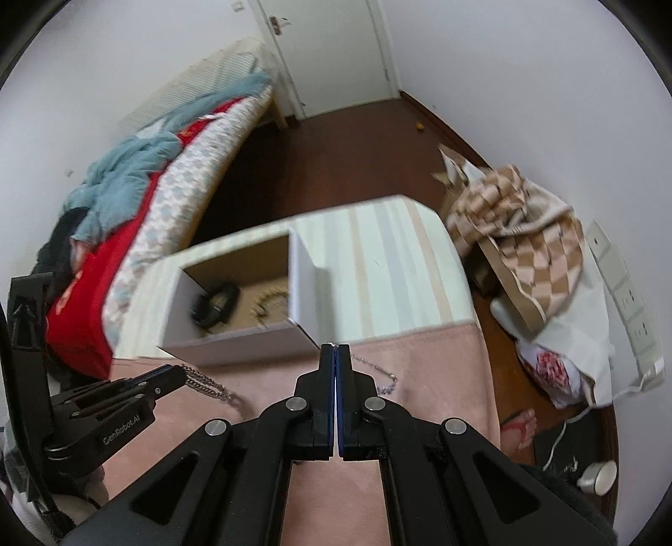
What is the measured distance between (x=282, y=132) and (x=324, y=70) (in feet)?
2.160

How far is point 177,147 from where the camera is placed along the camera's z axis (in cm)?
77.4

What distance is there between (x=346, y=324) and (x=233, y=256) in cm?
15.9

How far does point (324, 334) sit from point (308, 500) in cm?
17.8

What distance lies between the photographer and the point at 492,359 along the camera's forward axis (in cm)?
57.8

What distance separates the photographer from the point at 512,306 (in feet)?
1.806

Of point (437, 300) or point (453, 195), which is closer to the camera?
point (437, 300)

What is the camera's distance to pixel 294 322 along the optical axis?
0.696ft

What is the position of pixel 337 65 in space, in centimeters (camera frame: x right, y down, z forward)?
(2.8, -176.9, 153.0)

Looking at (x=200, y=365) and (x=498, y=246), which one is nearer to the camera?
(x=200, y=365)

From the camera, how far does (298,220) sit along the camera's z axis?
1.297 ft

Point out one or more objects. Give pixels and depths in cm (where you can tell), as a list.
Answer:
- thin silver chain (393, 379)
- checked blanket (517, 235): 54.1 cm

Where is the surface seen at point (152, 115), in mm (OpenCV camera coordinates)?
(-1625, -1511, 1495)

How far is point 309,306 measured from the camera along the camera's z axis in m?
0.263

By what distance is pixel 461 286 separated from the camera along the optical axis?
264 millimetres

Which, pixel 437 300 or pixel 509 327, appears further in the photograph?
pixel 509 327

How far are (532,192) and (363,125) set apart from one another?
1339mm

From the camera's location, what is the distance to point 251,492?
43 mm
